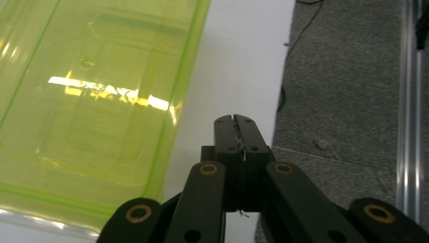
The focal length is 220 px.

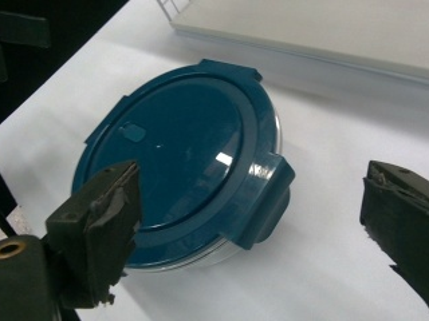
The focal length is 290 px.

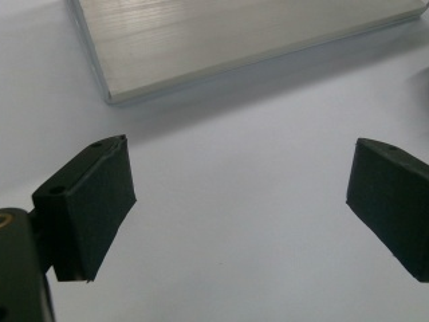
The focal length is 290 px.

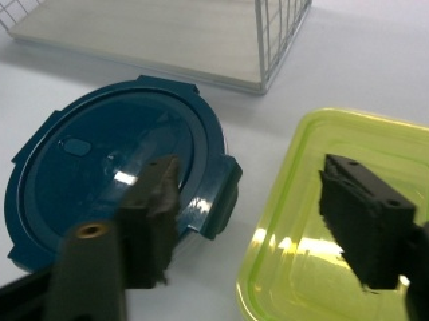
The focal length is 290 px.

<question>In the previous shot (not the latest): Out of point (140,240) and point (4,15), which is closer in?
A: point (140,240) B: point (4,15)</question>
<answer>A</answer>
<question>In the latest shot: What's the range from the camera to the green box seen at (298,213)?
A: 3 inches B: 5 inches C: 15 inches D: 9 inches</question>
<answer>D</answer>
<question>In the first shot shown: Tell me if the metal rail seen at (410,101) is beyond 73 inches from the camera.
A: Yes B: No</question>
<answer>B</answer>
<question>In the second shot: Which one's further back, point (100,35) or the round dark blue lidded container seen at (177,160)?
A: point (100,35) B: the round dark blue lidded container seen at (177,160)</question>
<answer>A</answer>
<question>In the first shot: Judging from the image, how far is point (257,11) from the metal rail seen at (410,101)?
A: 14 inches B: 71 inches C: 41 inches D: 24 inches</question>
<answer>C</answer>
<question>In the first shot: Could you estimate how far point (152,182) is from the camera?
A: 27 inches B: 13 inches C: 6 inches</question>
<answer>C</answer>
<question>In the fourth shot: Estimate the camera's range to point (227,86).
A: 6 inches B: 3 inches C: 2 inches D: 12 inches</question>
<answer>D</answer>
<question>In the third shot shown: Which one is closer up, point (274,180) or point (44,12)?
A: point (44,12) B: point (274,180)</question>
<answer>B</answer>
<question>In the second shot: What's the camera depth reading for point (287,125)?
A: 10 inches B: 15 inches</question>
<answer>A</answer>
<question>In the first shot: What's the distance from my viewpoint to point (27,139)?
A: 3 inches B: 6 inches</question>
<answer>B</answer>
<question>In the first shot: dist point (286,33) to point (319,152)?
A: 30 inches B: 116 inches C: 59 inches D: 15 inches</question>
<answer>A</answer>
